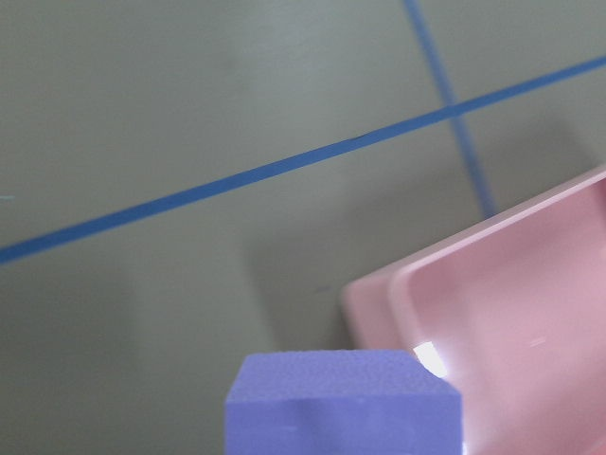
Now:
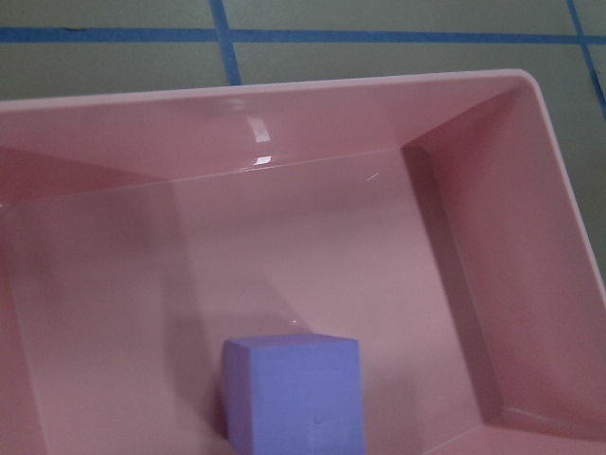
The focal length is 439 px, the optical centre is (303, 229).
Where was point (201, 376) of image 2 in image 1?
hidden
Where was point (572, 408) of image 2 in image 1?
out of view
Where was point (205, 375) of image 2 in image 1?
hidden
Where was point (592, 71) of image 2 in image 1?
out of view
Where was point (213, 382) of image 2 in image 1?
hidden
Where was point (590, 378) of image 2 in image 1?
out of view
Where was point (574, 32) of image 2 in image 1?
out of view
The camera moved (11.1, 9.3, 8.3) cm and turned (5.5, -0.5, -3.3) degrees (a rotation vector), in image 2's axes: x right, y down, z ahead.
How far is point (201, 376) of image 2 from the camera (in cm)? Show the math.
Same point in image 1: hidden, so can't triangulate
Depth by eye ~ 26.4 cm
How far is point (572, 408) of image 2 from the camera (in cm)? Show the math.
Same point in image 1: out of view, so can't triangulate
Depth by eye ~ 29.4 cm
